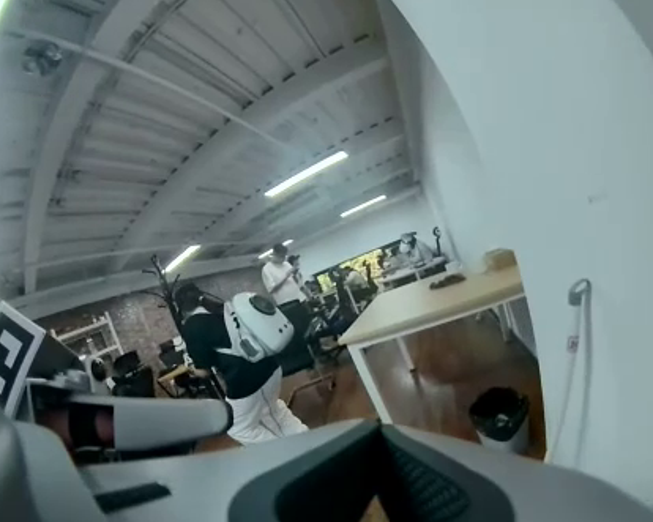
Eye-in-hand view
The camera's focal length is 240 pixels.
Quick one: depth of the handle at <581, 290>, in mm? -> 228 millimetres
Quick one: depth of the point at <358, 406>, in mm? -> 1734 millimetres
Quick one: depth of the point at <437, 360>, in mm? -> 1833 millimetres
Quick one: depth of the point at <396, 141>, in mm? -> 3556 millimetres
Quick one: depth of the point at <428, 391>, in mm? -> 1464 millimetres
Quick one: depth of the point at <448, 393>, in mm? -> 1324 millimetres
